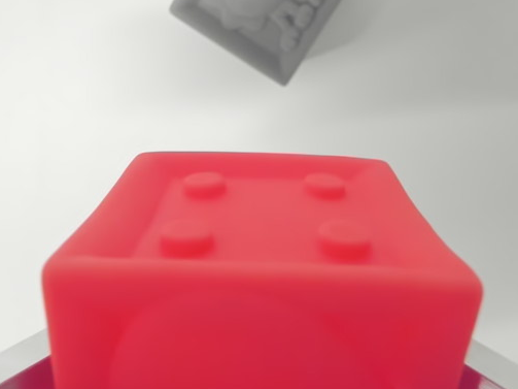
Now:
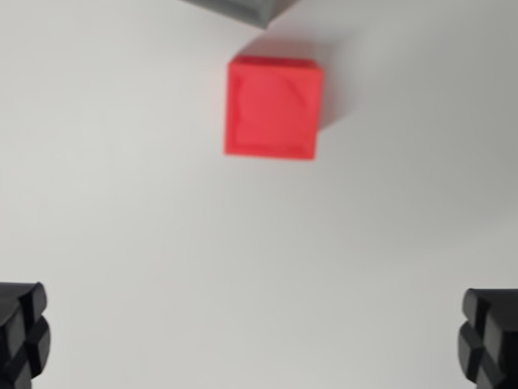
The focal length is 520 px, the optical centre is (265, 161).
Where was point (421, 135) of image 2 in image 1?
hidden
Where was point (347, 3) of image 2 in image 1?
[387, 67]
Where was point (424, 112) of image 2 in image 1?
[445, 219]
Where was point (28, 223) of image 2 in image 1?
out of view
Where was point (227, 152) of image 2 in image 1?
hidden
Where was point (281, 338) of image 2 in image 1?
out of view
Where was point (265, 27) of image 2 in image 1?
[284, 82]
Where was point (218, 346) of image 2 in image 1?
out of view
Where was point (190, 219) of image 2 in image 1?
hidden
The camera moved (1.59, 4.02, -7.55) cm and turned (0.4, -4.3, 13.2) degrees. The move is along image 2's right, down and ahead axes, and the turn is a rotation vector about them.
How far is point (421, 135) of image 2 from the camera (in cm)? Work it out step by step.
Match in image 1: hidden, so can't triangulate
Depth by eye ≈ 35.5 cm
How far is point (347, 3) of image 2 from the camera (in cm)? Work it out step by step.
Match in image 1: (387, 67)
Lens distortion: small
Corrected for the turn = (387, 67) rotated by (-0.4, 4.3, -13.2) degrees = (403, 39)
Parallax in x = 403 - 347 = 56 px
Pixels from centre = 403 - 265 = 138 px
Depth = (focal length · move right - pixels from centre · move ahead) / parallax = (520 · 1.59 - 138 · (-7.55)) / 56 = (826.8 - (-1041.9)) / 56 = 1868.7 / 56 = 33.4 cm
